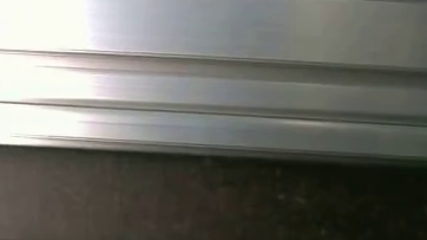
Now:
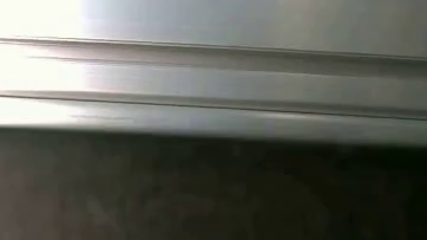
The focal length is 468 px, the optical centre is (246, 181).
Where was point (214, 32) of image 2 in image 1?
[256, 47]
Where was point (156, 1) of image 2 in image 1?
[203, 19]
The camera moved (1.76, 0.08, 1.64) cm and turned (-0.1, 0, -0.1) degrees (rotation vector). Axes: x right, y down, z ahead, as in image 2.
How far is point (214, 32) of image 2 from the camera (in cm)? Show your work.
Match in image 1: (256, 47)
Lens distortion: small
With the camera's turn undone = (256, 47) rotated by (0.1, 0, 0.1) degrees = (256, 46)
Disparity in x = 256 - 214 = 42 px
Pixels from centre = 256 - 246 = 10 px
Depth = (focal length * move right - pixels from centre * move ahead) / disparity = (468 * 1.76 - 10 * 1.64) / 42 = (823.68 - 16.4) / 42 = 807.28 / 42 = 19.2 cm
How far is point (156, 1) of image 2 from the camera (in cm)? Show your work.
Match in image 1: (203, 19)
Lens distortion: small
With the camera's turn undone = (203, 19) rotated by (0.1, 0, 0.1) degrees = (203, 18)
Disparity in x = 203 - 156 = 47 px
Pixels from centre = 203 - 246 = -43 px
Depth = (focal length * move right - pixels from centre * move ahead) / disparity = (468 * 1.76 - (-43) * 1.64) / 47 = (823.68 - (-70.52)) / 47 = 894.2 / 47 = 19.0 cm
